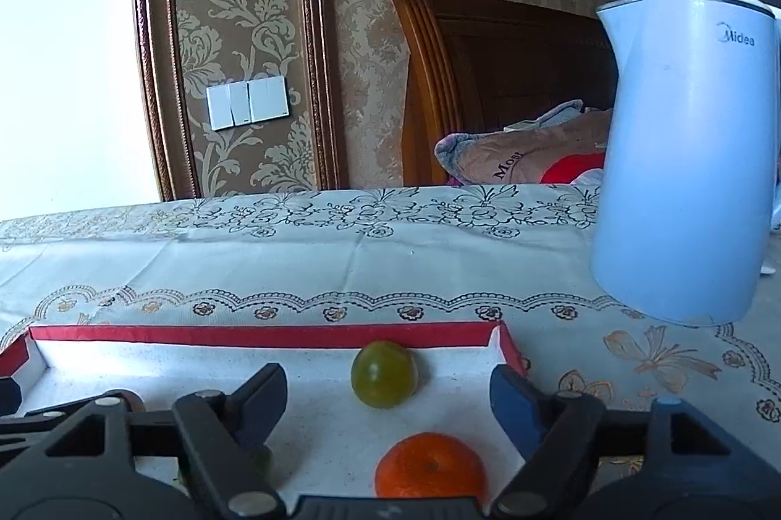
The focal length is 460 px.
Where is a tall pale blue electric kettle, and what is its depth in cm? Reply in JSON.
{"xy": [692, 159], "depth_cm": 24.9}
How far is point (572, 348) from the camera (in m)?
0.265
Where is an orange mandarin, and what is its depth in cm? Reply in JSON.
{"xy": [429, 466], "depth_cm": 16.0}
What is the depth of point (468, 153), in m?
1.046
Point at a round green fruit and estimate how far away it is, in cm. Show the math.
Pixel: (384, 373)
Edges: (385, 339), (385, 409)
Apparent size = 409 - 339 = 70 px
Real size ~ 3.5 cm
Depth = focal length * real size / apparent size = 460 * 3.5 / 70 = 23.0 cm
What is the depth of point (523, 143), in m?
1.054
